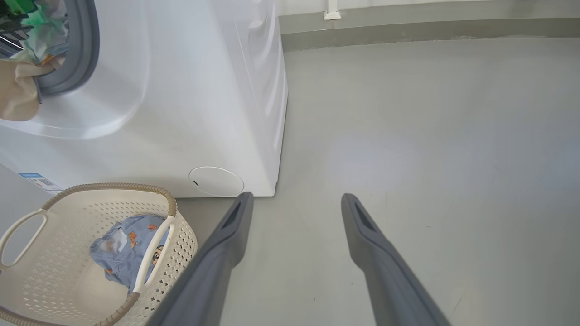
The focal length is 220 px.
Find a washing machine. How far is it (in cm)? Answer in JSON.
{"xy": [203, 90], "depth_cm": 27.5}
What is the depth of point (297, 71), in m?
0.811
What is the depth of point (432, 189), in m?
0.447
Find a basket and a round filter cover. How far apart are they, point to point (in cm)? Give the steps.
Basket: at (176, 253), depth: about 34.3 cm
Round filter cover: at (216, 181), depth: about 43.9 cm
Gap across the image: about 11.1 cm
Depth gap = 43.9 - 34.3 = 9.6 cm
Straight-line distance = sqrt(gap across the image^2 + depth gap^2) = sqrt(11.1^2 + 9.6^2) = 14.7 cm
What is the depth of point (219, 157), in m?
0.379
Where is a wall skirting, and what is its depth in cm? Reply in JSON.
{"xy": [408, 30], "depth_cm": 81.5}
